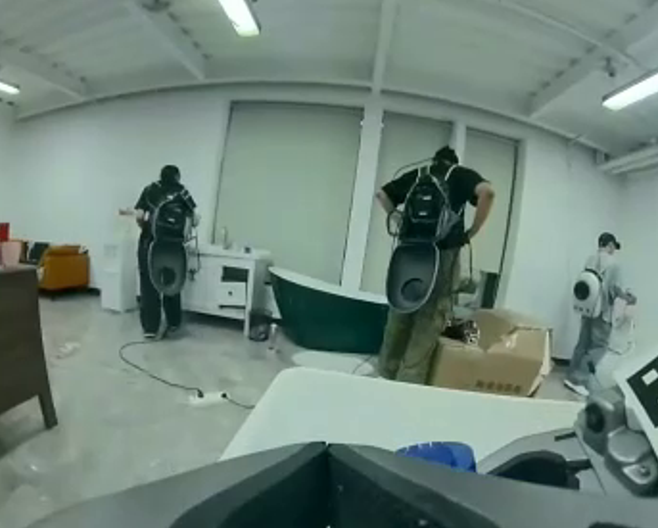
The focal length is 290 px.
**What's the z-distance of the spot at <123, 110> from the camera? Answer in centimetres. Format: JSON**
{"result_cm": 341.9}

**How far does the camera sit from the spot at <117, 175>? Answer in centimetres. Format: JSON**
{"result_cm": 347.6}

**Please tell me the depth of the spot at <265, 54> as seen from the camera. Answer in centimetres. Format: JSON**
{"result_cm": 290.1}

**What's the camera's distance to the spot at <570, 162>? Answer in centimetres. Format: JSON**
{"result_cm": 308.3}

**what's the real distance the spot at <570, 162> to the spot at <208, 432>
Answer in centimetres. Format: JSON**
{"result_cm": 471.9}

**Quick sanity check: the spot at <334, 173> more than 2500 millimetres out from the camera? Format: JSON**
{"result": true}

